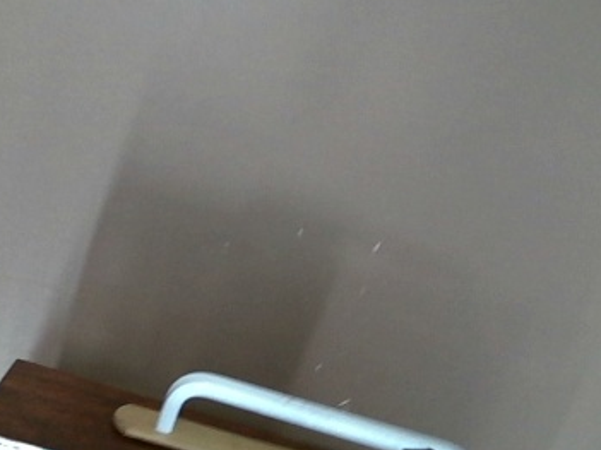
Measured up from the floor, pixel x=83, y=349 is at 0 centimetres.
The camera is 44 centimetres above the floor.
